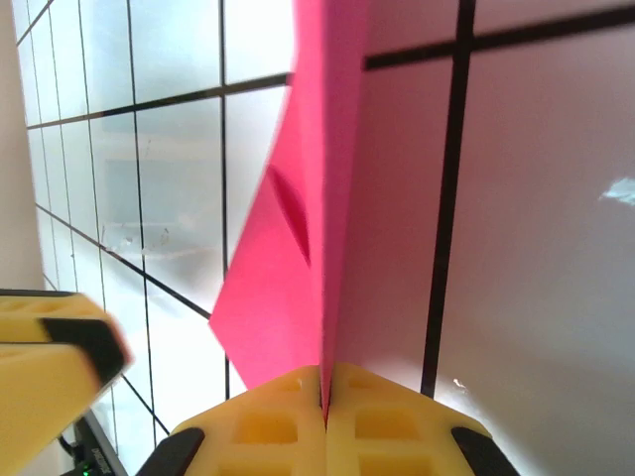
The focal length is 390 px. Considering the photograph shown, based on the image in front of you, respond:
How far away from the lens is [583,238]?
71 millimetres

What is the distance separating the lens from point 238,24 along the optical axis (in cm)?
14.0

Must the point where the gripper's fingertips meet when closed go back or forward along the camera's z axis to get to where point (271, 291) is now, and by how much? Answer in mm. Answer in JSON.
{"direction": "forward", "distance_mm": 50}

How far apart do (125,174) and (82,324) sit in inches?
6.47

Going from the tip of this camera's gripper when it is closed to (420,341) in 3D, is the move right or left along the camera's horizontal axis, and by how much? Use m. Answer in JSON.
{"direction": "right", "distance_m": 0.024}

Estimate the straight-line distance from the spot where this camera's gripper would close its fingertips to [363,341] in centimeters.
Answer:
2.5

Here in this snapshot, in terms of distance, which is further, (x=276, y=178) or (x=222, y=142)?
(x=222, y=142)

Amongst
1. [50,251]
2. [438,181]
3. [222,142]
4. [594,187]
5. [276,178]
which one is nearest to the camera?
[594,187]

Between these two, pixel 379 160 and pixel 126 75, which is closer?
pixel 379 160

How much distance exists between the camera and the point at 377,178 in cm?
10.3

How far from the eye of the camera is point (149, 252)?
23.4 centimetres

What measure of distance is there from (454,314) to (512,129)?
0.043 m

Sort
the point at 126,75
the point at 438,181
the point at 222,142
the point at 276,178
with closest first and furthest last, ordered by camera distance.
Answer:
1. the point at 438,181
2. the point at 276,178
3. the point at 222,142
4. the point at 126,75

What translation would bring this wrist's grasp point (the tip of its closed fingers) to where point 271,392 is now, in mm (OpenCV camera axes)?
(-11, -5, -17)

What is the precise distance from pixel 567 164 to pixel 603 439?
5.2 centimetres

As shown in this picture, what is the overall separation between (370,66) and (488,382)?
8.2cm

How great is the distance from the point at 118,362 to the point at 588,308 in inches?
4.54

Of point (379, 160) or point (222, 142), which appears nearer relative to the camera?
point (379, 160)

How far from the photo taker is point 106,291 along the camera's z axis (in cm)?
31.8

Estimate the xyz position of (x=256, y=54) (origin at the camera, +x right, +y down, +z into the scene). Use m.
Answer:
(-0.021, -0.065, 0.135)

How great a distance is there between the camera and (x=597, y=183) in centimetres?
6.8

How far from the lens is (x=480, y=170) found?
83mm

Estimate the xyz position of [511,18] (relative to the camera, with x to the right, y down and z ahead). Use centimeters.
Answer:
(3.8, -4.3, 7.5)

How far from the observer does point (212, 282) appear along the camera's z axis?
179 mm

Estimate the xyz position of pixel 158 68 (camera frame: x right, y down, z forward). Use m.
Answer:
(-0.079, -0.086, 0.194)

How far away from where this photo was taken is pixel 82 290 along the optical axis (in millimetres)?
382

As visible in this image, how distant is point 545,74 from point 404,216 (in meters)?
0.042
